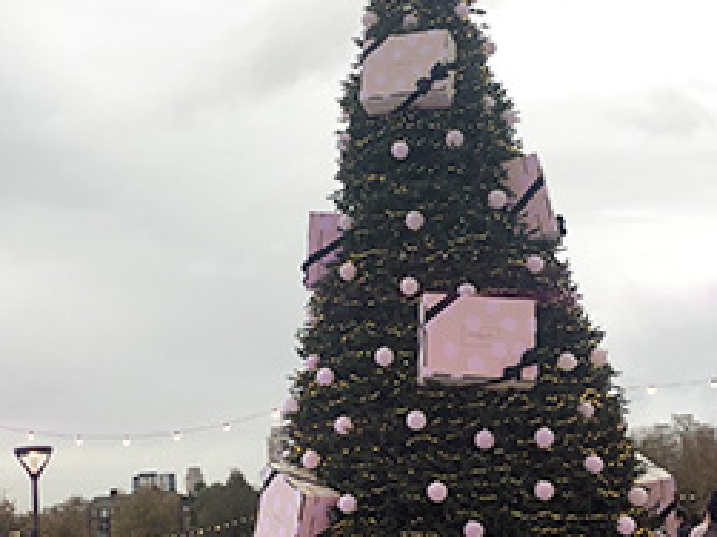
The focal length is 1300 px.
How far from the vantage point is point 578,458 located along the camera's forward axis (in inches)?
420

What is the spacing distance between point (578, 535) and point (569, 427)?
875 mm

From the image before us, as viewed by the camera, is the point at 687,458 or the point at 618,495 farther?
the point at 687,458

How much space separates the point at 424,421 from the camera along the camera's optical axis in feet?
34.4

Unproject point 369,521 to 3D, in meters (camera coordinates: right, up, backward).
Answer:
(0.09, -2.02, -10.40)

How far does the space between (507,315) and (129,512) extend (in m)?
56.6

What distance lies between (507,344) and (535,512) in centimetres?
136

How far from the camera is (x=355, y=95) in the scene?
11847 mm

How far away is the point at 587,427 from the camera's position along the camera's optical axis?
35.4 ft

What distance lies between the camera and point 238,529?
41.2 metres

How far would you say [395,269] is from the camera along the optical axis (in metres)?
11.1

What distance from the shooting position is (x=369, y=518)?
34.2 ft

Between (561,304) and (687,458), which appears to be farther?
(687,458)

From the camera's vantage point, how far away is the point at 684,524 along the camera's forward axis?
44.2 feet

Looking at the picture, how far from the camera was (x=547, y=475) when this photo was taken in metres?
10.6

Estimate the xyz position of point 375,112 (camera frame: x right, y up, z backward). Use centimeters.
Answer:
(14, 136, -1155)

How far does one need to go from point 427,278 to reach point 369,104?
1.68 meters

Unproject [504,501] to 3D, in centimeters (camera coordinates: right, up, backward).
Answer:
(115, -185, -1039)

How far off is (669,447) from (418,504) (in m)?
48.7

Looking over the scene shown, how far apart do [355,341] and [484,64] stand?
280 centimetres
